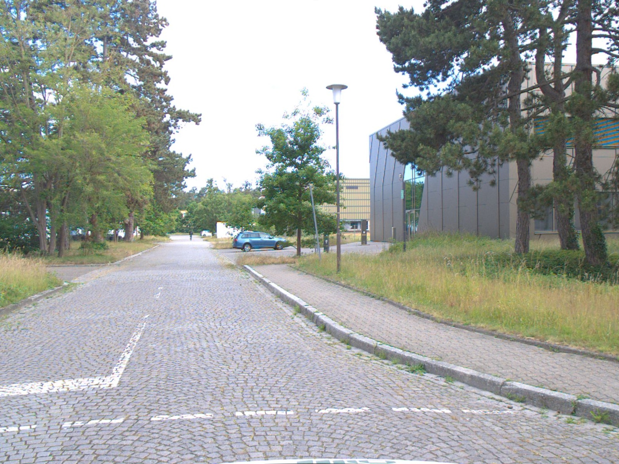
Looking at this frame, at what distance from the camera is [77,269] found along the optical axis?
28299 millimetres

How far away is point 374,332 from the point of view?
9.36m

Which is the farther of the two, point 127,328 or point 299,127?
point 299,127

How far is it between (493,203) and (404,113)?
15.8 m

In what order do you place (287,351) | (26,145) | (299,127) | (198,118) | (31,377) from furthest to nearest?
(198,118)
(26,145)
(299,127)
(287,351)
(31,377)

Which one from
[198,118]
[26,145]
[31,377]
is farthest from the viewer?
[198,118]

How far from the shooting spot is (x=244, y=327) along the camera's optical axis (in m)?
10.5

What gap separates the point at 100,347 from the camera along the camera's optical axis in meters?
8.60

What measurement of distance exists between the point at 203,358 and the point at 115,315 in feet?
15.6

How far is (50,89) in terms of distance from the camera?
30.2 m

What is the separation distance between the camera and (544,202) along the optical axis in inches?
665

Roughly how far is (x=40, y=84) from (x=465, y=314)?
1081 inches

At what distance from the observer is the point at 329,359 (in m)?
7.98

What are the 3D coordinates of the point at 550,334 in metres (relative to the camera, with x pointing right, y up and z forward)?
(3.19, -1.29, 8.25)

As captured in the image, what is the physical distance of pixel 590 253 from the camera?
70.8ft

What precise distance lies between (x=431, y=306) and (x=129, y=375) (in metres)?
5.79

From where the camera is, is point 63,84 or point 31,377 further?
point 63,84

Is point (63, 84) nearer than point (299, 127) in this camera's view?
No

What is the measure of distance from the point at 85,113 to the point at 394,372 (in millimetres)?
26801

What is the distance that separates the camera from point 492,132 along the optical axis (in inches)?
682

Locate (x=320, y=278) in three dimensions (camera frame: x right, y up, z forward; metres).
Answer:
(0.33, -1.36, 18.94)

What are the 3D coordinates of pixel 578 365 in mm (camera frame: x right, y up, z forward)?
(3033, -1443, 7042)

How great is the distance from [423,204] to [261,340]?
39.4 metres
